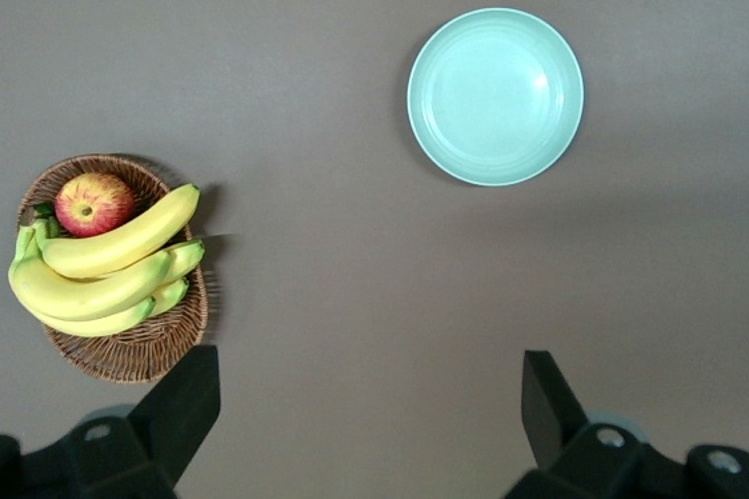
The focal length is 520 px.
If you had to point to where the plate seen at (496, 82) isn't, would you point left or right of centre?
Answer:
left
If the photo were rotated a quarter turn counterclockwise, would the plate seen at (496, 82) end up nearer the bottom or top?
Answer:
top
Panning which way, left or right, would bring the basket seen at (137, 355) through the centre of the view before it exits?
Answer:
left
